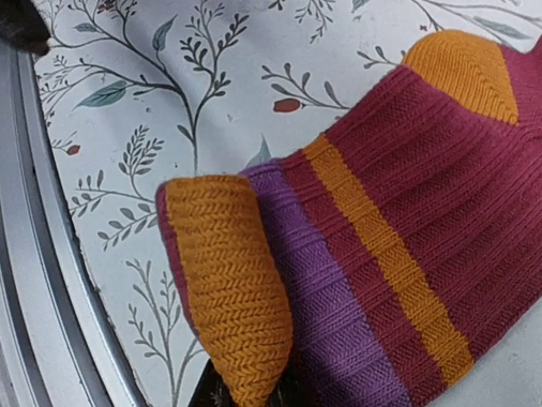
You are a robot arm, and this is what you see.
- depth gap the spot at (93, 396) vs the spot at (222, 334): 3.4 centimeters
- distance camera to the spot at (247, 74): 14.8 centimeters
- the spot at (124, 332) distance to camera: 11.7 centimeters
- depth order the spot at (437, 55) vs the spot at (64, 199) - farther: the spot at (64, 199)
- the spot at (254, 29) camera range: 15.9 centimeters
